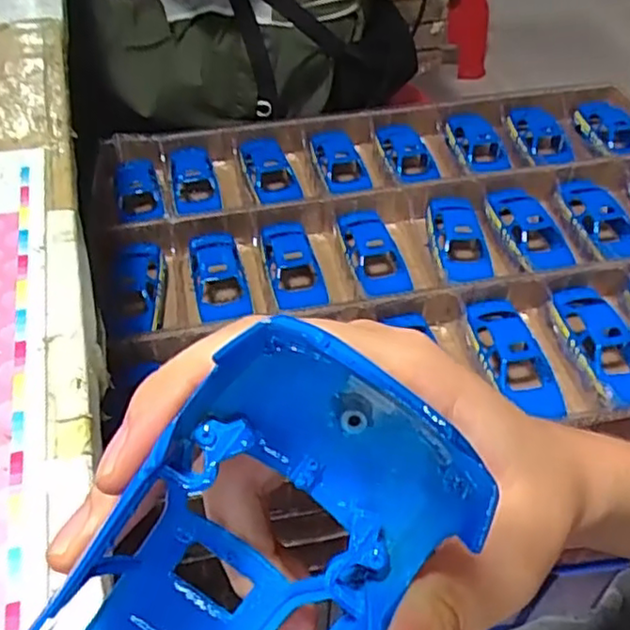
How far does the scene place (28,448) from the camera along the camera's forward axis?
26.3cm

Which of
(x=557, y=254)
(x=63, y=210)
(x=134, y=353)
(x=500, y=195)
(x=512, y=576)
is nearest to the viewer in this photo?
(x=512, y=576)

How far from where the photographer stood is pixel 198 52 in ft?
2.620

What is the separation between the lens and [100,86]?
832 mm

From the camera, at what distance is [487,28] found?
1774 mm

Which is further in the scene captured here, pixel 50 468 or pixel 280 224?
pixel 280 224

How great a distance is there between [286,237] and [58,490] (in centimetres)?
42.2

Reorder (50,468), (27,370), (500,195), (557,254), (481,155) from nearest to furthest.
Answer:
(50,468)
(27,370)
(557,254)
(500,195)
(481,155)

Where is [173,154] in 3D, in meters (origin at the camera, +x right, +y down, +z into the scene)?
(-0.156, -0.177, 0.734)

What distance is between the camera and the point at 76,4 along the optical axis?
855 mm

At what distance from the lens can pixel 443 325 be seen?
1.992ft

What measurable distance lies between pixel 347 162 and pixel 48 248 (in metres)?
0.461

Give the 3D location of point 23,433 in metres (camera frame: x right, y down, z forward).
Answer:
(-0.117, 0.048, 0.267)

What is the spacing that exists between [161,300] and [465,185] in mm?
331

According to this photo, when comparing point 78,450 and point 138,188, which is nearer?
point 78,450

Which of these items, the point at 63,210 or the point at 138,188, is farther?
the point at 138,188

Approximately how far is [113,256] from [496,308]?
35.4 cm

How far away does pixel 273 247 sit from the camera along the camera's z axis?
0.649m

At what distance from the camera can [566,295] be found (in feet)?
1.969

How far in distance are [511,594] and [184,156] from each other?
663 mm

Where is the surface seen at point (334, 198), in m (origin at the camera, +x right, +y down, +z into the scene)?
(0.019, -0.116, 0.667)

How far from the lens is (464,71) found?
1.886 meters

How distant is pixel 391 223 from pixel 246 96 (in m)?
0.271
